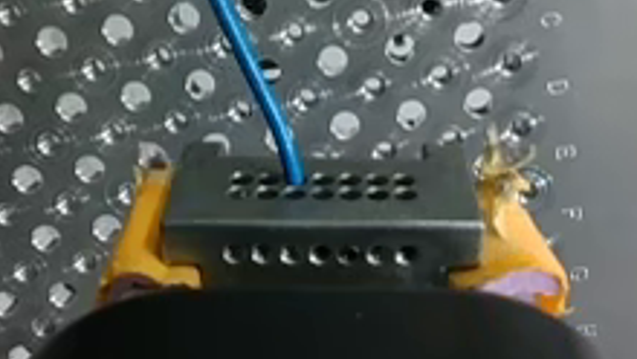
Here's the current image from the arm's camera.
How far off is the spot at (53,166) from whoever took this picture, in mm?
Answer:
Estimated at 271 mm.
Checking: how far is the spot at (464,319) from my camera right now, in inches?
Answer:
The depth is 3 in.
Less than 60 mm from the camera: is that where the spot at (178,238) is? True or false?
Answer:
false
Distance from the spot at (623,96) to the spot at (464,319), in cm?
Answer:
It comes to 19 cm.
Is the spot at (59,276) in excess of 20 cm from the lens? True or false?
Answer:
true
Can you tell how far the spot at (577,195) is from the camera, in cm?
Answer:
It's roughly 27 cm from the lens.
